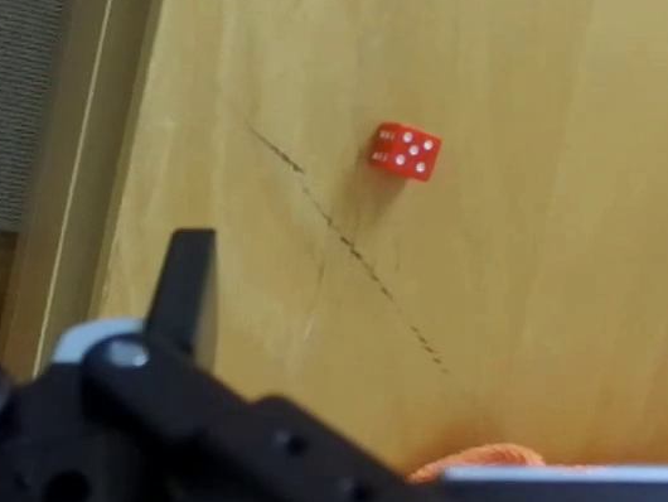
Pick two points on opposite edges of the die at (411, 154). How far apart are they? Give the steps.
Actual size ≈ 2.1 cm
Edges: (372, 141), (436, 162)
Apparent size = √((436 - 372)² + (162 - 141)²) = 67 px
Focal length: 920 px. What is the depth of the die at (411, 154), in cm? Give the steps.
Distance from the camera = focal length · actual size / apparent size = 920 · 2.1 / 67 = 28.8 cm
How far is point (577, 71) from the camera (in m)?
0.32
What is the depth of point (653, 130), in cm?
33.4
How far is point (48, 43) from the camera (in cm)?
106.4
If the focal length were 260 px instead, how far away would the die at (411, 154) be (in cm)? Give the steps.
Distance from the camera = focal length · actual size / apparent size = 260 · 2.1 / 67 = 8.1 cm
